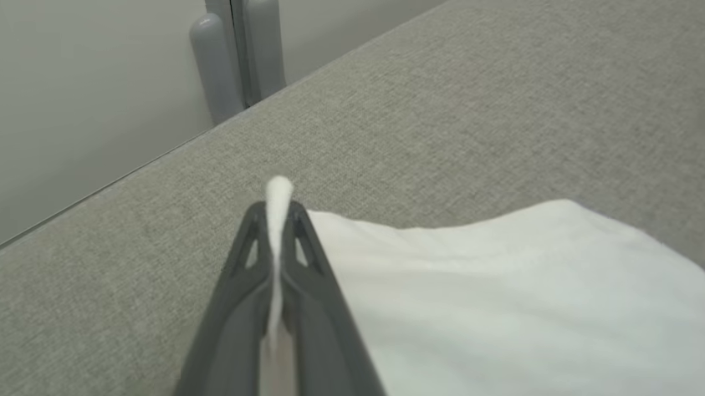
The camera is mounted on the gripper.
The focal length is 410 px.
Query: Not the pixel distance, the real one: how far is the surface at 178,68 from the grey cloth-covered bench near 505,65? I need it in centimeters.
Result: Best guess: 32.5 centimeters.
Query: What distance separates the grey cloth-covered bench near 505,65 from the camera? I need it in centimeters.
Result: 20.3 centimeters.
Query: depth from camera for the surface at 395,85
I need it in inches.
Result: The surface at 395,85 sits about 7.7 inches away.
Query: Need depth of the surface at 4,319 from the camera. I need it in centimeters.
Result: About 12.0 centimeters.
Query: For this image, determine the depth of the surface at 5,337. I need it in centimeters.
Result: Its depth is about 11.6 centimeters.
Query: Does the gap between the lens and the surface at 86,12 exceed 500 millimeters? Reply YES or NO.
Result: NO
